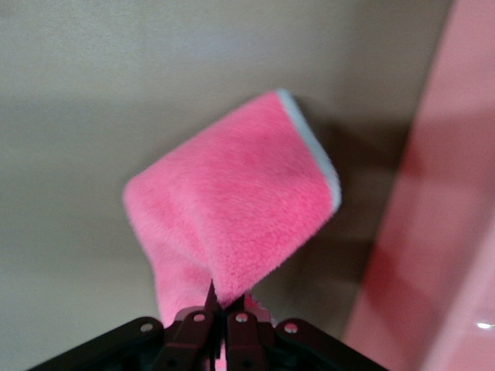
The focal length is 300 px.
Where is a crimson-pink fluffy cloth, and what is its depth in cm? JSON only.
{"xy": [222, 209], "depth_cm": 15.6}
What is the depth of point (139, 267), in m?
0.237
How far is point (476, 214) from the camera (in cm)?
11.0
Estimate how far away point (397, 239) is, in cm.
17.6
